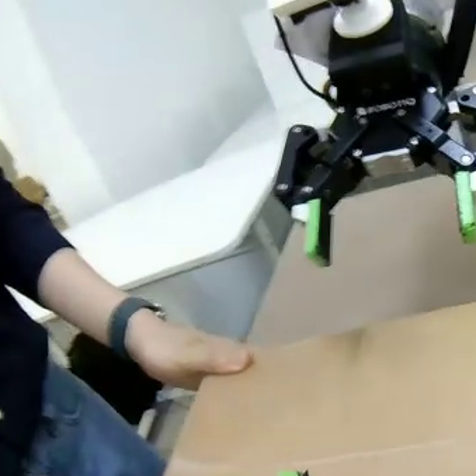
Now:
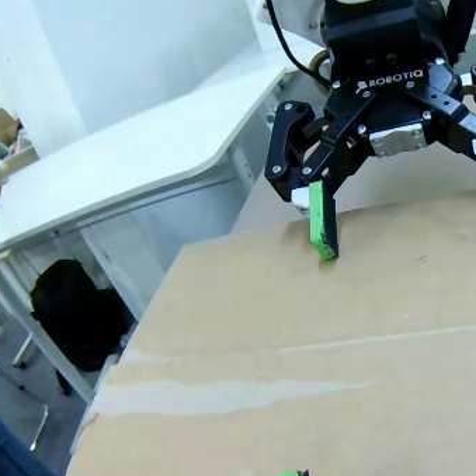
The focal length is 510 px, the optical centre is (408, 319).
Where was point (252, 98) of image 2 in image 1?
[269, 170]
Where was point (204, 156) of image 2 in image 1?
[227, 235]
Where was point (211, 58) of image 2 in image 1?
[228, 117]
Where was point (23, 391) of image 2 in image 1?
hidden
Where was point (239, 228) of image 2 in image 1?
[262, 315]
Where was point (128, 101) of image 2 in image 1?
[151, 167]
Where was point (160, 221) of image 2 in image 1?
[190, 280]
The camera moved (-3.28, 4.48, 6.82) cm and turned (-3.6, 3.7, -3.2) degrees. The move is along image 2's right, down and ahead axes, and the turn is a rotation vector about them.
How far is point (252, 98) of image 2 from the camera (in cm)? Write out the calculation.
Match in image 1: (269, 170)
Lens distortion: too large to triangulate
Depth: about 96.3 cm
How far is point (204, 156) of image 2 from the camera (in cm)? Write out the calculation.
Match in image 1: (227, 235)
Lens distortion: too large to triangulate
Depth: about 77.4 cm
